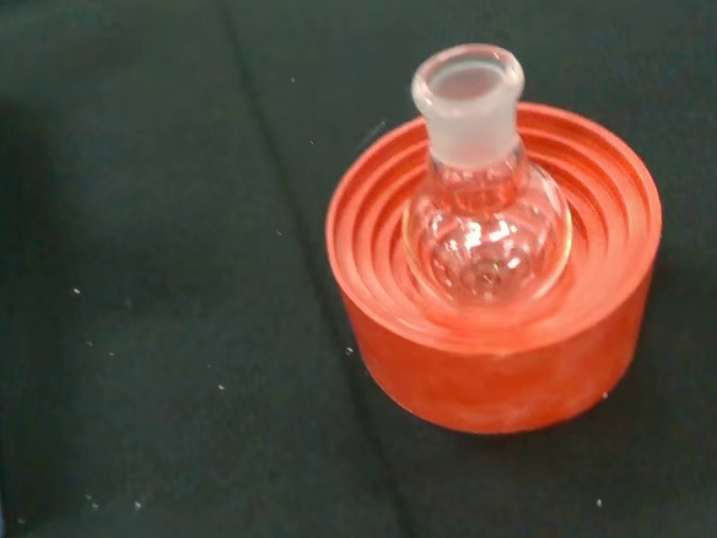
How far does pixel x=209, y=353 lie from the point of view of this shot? Estimated at 25.9 centimetres.
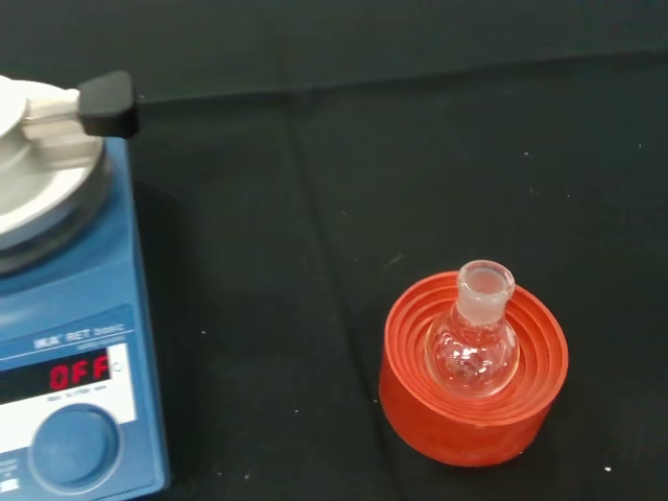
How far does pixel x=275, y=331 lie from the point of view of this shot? Estimated at 39.0 centimetres.
